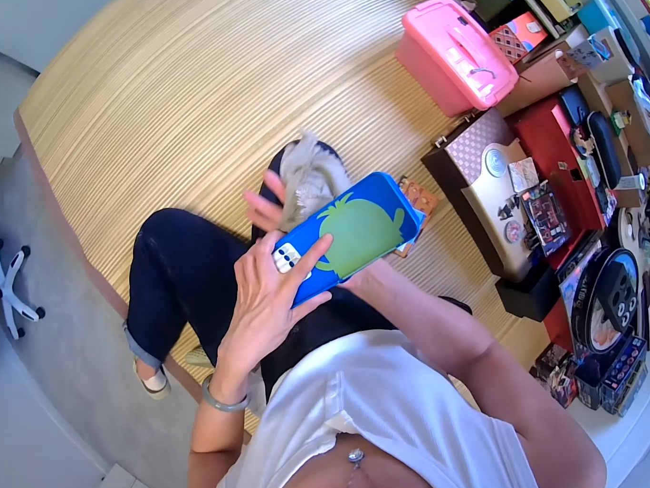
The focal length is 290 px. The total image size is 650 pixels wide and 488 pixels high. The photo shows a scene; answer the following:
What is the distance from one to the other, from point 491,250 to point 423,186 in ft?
0.72

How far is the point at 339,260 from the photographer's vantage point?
1.050ft

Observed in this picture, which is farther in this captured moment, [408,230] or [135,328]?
[135,328]

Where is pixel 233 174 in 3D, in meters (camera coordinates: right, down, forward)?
(-0.194, -0.148, 0.588)

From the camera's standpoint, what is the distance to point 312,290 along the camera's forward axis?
1.107 ft

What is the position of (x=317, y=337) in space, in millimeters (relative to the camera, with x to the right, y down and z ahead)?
(-9, 132, 399)

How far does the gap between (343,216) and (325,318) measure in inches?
6.91

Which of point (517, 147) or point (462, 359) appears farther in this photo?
point (517, 147)

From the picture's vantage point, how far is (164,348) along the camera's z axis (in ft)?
1.88

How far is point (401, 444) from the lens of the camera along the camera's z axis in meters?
0.19

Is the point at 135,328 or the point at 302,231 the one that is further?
the point at 135,328

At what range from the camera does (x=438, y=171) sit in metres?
0.59

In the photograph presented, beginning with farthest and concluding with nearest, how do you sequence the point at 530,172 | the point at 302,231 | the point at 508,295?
the point at 508,295 → the point at 530,172 → the point at 302,231

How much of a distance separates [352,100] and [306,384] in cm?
55.0

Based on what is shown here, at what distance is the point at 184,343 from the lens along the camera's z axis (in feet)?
2.03

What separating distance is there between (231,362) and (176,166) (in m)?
0.46

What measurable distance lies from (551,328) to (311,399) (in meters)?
0.84

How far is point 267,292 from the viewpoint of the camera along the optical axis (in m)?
0.33

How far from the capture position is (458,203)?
1.985 ft

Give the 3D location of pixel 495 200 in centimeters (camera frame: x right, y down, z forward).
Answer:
(36.0, -9.0, 53.6)

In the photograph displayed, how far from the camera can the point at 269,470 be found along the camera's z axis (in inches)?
7.99

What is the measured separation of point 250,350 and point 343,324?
0.500 feet

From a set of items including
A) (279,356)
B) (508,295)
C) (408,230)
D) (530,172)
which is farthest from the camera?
(508,295)
